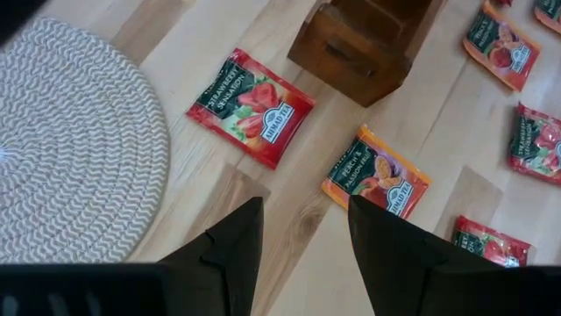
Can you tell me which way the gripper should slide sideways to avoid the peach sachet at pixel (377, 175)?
Left.

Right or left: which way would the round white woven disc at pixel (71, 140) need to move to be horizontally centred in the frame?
Right.

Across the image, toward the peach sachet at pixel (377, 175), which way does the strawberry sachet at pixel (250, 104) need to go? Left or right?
Right.

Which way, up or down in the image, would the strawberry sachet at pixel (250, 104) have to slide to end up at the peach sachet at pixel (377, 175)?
Down.

